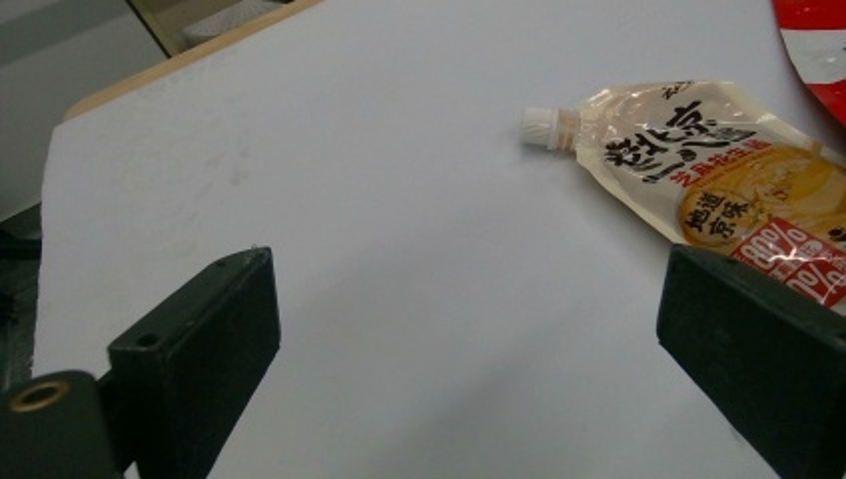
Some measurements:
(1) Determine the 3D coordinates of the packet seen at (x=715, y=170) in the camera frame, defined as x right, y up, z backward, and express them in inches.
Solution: (4.6, 1.1, -6.7)
